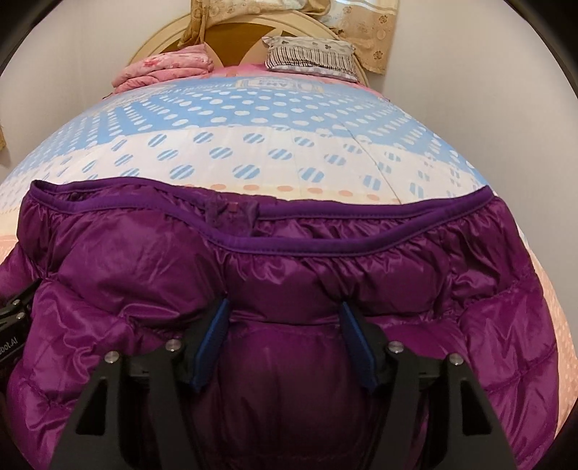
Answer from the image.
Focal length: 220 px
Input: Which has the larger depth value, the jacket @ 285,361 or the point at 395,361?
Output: The jacket @ 285,361
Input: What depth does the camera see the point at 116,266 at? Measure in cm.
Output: 8.3 cm
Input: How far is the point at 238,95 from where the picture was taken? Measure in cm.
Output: 45.0 cm
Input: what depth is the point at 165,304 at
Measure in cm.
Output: 9.0 cm
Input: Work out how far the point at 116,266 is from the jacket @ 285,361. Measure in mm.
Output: 88 mm
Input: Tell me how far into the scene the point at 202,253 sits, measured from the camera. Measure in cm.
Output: 9.8 cm
